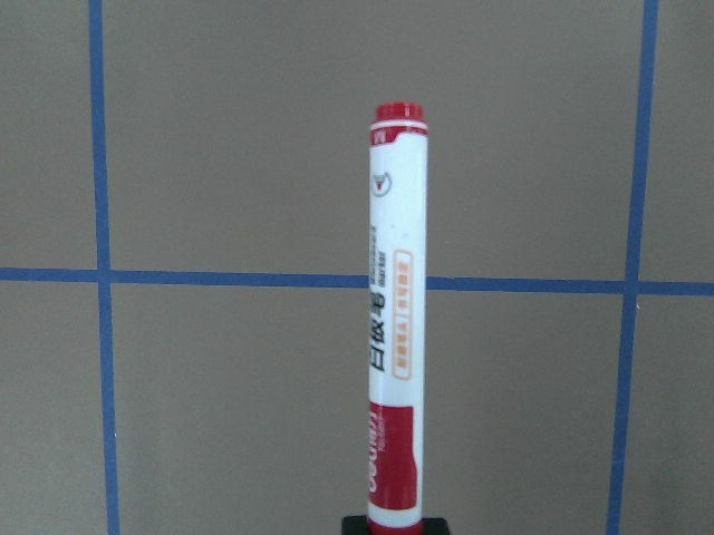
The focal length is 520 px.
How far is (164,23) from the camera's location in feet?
1.233

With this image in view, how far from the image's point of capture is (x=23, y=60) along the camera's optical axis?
38.3cm

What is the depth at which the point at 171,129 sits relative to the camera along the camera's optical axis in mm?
385

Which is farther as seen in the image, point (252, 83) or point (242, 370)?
point (242, 370)

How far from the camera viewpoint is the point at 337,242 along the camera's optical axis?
0.390m

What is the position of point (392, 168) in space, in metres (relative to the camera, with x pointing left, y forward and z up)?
(-0.008, 0.122, 0.024)

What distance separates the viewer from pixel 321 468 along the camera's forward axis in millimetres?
413

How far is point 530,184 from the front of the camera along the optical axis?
37.9 cm

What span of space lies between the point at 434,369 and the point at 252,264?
0.161 m

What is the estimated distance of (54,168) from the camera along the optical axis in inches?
15.43

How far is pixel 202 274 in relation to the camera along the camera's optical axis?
398mm

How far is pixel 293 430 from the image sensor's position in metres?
0.410

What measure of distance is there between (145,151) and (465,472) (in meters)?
0.349

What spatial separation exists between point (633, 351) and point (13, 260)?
0.481 meters

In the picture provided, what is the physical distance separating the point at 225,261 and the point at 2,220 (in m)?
0.176

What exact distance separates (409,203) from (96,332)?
0.364m

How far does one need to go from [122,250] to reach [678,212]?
0.417 metres

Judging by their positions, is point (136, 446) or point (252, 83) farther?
point (136, 446)

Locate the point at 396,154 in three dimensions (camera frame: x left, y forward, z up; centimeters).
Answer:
(-0.9, 12.2, 2.7)

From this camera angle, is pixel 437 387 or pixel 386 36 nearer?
pixel 386 36

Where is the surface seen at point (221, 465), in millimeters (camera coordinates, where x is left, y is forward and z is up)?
(109, 416, -158)
